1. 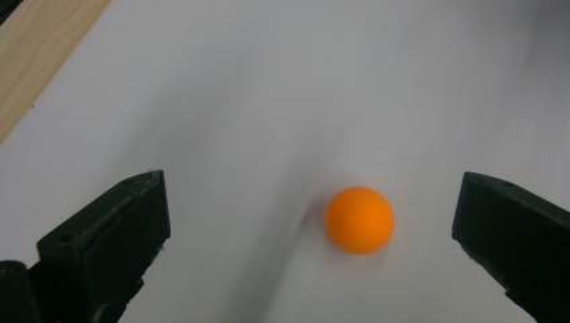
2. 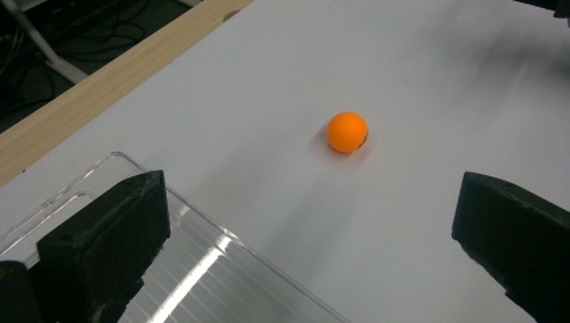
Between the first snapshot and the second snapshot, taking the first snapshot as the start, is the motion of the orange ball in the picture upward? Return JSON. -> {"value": "yes"}
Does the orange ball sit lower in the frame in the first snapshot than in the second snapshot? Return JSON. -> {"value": "yes"}
